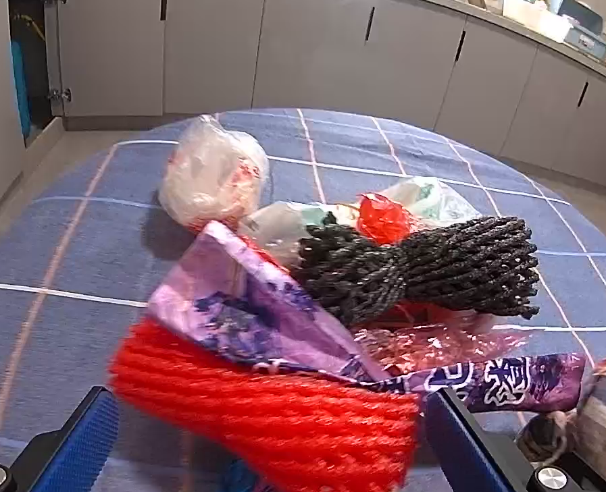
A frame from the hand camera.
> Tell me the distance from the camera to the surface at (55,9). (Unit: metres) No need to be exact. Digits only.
1.3
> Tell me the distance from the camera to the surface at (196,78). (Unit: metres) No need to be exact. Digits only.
1.6
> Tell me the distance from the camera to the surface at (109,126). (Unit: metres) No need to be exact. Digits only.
1.7
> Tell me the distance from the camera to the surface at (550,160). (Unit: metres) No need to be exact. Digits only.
2.0
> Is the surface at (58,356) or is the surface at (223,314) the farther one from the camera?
surface at (58,356)
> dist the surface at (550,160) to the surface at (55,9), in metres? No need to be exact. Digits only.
2.5
